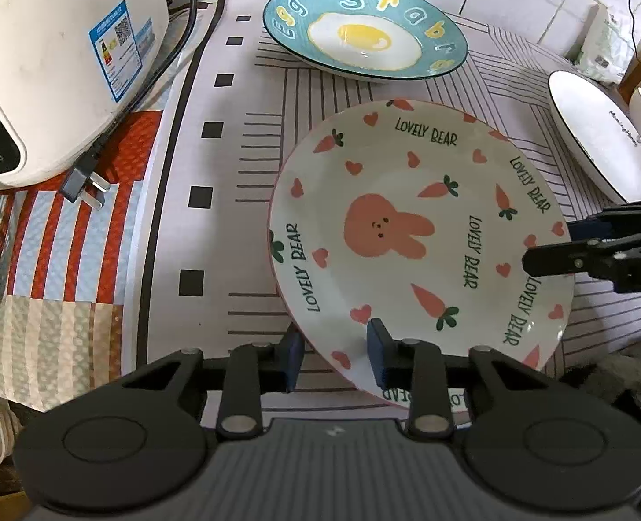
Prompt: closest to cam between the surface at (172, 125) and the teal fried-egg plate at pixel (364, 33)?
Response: surface at (172, 125)

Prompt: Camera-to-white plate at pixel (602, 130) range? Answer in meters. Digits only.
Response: 0.272

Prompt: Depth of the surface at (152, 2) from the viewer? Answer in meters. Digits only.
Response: 0.184

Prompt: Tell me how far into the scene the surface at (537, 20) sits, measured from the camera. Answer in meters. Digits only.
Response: 0.311

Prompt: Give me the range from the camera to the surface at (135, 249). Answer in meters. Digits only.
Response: 0.193

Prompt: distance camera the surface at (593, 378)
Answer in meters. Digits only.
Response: 0.155

